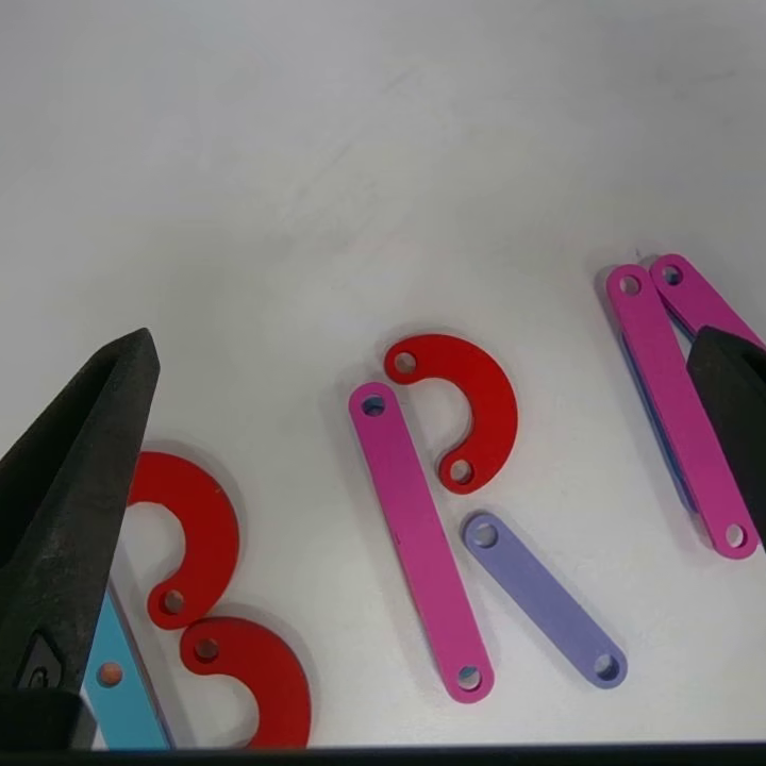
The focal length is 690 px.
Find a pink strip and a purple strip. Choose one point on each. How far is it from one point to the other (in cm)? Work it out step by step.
Pink strip: pixel (418, 542), depth ≈ 27.1 cm
Purple strip: pixel (548, 600), depth ≈ 27.7 cm
Difference across the image ≈ 5.9 cm
Depth difference = 27.7 − 27.1 = 0.6 cm
Distance = √(difference across the image² + depth difference²) = √(5.9² + 0.6²) = 5.9 cm
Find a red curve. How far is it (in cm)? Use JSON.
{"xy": [496, 409], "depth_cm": 28.7}
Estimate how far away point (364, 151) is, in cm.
30.8
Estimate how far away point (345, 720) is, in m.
0.269
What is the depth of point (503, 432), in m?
0.285
